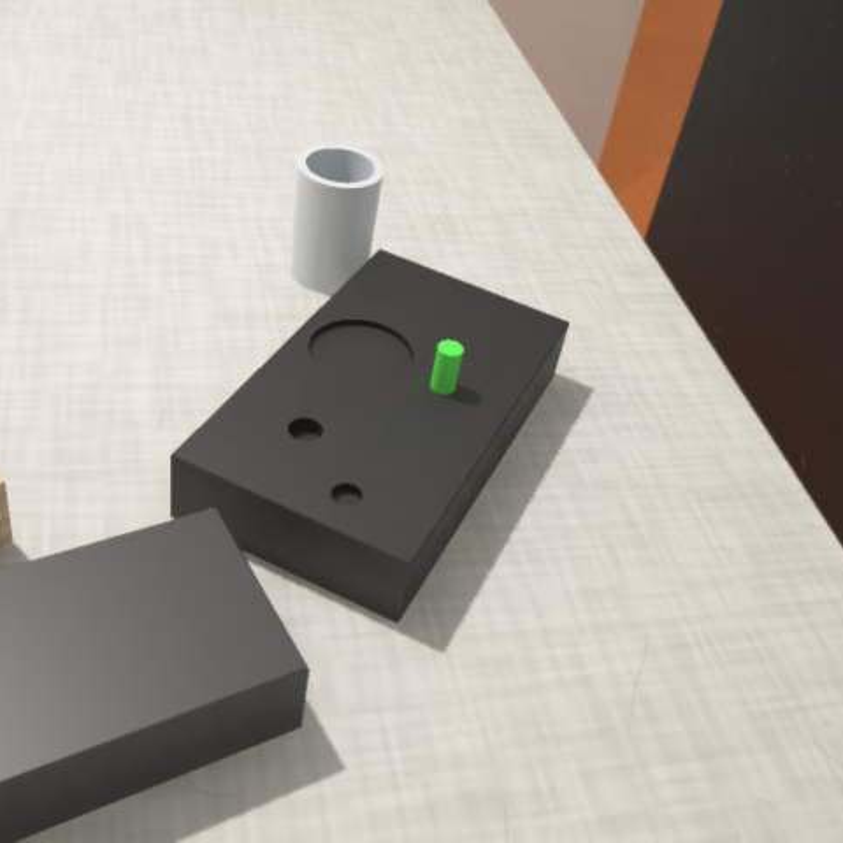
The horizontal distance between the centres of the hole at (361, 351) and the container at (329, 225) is 3.8 inches.
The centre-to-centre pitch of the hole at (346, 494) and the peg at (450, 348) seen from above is 2.7 inches.
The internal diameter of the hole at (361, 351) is 1.6 inches.
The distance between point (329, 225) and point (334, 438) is 5.0 inches.
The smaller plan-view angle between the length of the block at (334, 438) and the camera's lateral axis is 65 degrees.
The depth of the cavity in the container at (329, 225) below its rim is 2.0 inches.
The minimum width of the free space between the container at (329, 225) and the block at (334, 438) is 0.4 inches.
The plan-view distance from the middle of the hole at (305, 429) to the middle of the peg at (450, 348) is 2.3 inches.
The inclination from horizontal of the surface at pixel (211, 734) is 90 degrees.
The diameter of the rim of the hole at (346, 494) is 0.4 inches.
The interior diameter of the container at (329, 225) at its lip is 1.2 inches.
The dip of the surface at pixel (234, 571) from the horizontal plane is 0 degrees.
